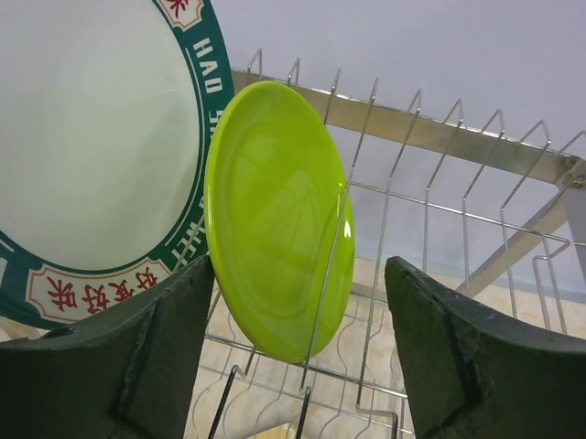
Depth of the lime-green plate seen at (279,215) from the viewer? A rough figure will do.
Approx. 197 millimetres
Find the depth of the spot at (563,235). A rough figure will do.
Approx. 520 millimetres
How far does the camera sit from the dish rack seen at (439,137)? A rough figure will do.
Approx. 276 millimetres
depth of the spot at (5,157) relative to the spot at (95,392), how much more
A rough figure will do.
Approx. 69 millimetres
